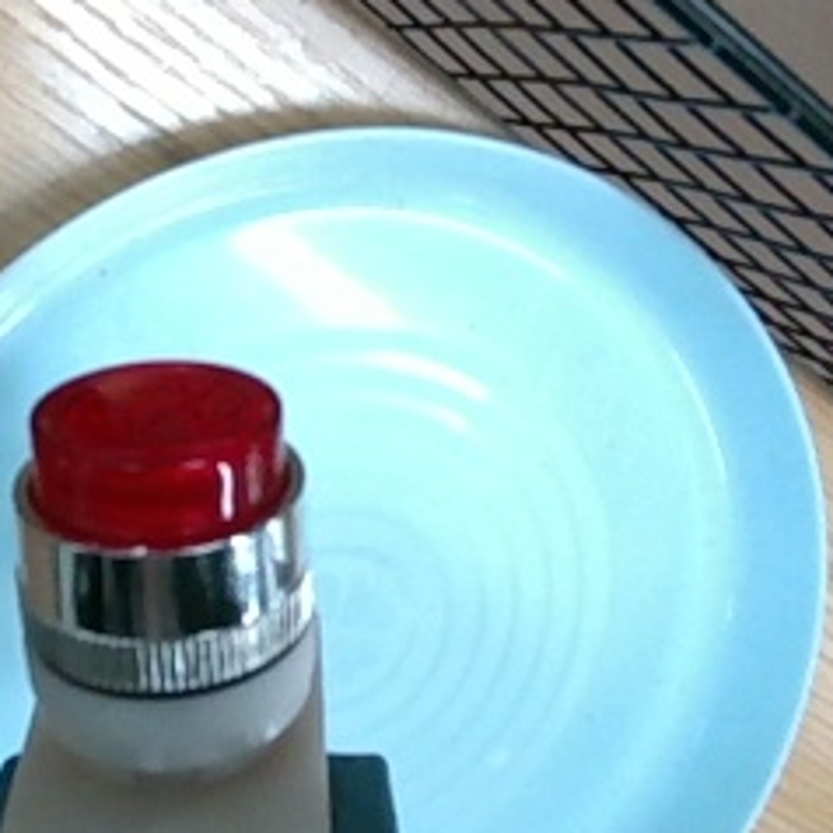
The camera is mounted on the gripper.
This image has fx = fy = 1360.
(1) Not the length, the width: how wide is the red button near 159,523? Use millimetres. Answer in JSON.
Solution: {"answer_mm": 24}
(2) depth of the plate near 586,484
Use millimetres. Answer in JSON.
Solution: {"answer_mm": 256}
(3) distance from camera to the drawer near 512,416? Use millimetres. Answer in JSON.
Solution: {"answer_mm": null}
